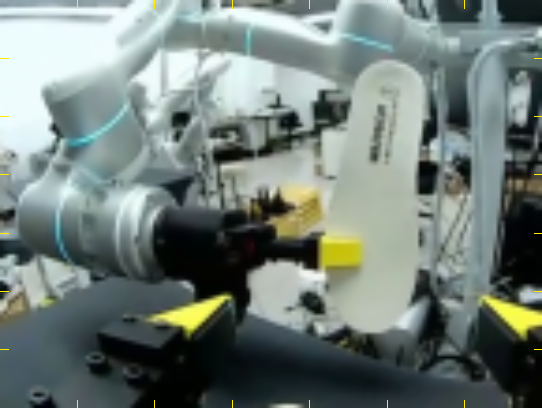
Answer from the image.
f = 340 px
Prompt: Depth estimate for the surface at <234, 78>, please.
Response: Maybe 608.6cm.

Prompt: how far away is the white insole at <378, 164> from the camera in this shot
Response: Maybe 28.4cm.

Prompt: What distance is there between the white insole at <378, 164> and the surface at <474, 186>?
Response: roughly 73.2cm

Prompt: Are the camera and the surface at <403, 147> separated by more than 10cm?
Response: Yes.

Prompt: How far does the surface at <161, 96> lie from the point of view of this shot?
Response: Approximately 137.4cm.

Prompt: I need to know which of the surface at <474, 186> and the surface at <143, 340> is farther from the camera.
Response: The surface at <474, 186>.

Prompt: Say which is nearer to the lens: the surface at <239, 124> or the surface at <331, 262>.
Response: The surface at <331, 262> is in front.

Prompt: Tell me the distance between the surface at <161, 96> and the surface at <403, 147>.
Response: Around 130.9cm.

